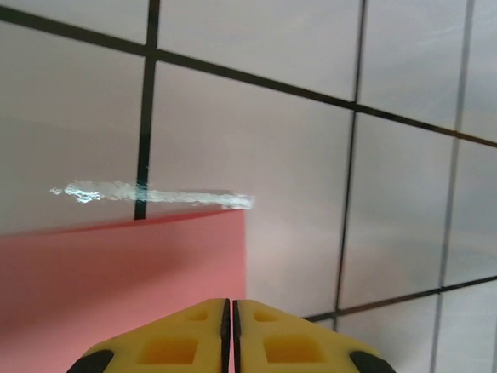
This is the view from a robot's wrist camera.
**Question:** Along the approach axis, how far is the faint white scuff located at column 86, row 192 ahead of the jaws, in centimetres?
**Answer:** 2.0 cm

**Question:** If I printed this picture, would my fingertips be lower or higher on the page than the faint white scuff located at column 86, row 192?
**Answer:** lower

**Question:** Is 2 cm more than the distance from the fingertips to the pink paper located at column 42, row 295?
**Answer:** no

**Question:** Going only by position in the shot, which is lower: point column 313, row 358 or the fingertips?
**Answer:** point column 313, row 358

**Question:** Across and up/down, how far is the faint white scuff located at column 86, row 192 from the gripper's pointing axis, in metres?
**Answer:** left 0.043 m and up 0.028 m

